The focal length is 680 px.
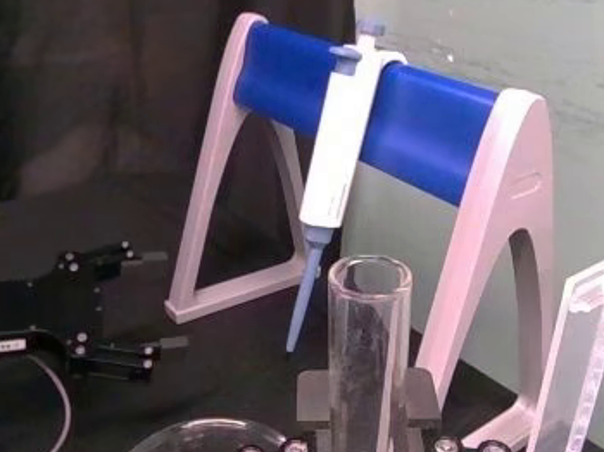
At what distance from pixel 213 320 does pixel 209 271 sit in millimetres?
96

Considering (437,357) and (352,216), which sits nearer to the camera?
(437,357)

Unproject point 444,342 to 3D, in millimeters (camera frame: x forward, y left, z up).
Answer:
(400, -83, -67)

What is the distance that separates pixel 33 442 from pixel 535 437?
0.340 meters

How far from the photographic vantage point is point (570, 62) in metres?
0.754

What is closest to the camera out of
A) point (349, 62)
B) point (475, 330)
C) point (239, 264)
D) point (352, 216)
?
point (349, 62)

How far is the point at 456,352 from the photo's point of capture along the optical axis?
0.402 m

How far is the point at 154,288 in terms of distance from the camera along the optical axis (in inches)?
26.78

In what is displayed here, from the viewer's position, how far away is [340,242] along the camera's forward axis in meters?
1.164

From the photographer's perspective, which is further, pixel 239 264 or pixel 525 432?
pixel 239 264

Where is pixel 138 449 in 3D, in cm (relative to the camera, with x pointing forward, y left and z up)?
(33.3, 7.8, -10.6)

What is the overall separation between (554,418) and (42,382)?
1.257ft

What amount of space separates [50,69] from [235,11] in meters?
0.251

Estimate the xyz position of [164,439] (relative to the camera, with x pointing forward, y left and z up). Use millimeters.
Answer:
(344, 67, -105)

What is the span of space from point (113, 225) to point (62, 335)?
0.386 metres

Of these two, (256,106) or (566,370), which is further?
(256,106)

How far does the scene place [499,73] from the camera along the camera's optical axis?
2.725ft

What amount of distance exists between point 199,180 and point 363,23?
0.239 meters

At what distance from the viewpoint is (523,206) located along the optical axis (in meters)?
0.390

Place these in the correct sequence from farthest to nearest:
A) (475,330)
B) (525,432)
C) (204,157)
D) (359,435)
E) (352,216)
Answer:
1. (352,216)
2. (475,330)
3. (204,157)
4. (525,432)
5. (359,435)

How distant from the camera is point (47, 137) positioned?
33.83 inches

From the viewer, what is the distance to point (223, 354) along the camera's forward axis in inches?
23.56

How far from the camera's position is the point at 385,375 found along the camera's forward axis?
0.459ft
